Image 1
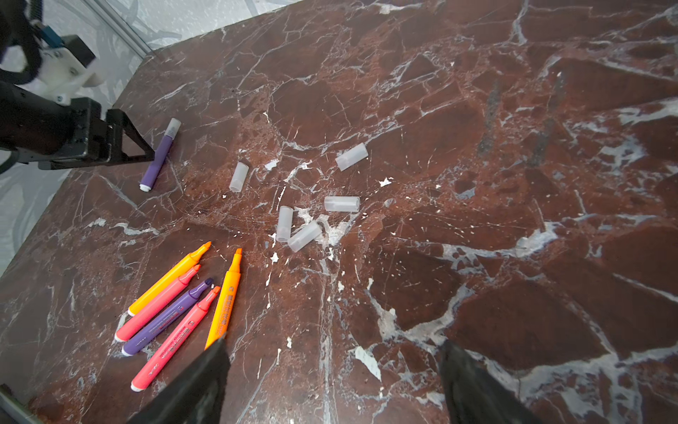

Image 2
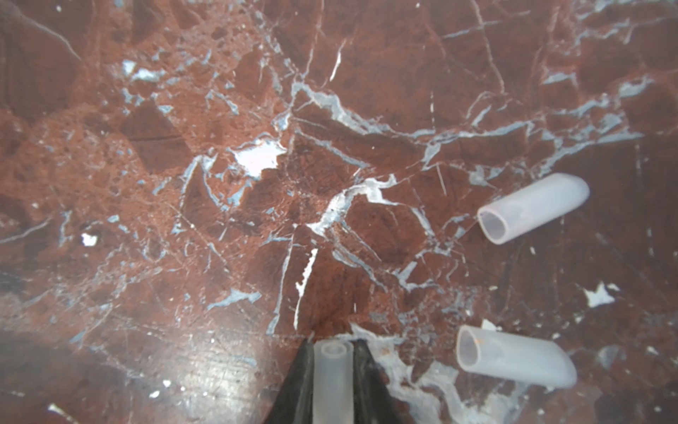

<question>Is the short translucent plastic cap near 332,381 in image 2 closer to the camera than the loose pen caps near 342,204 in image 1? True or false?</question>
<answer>true</answer>
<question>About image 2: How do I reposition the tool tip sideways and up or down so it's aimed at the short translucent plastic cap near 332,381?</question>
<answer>0.0 cm to the right, then 0.7 cm down</answer>
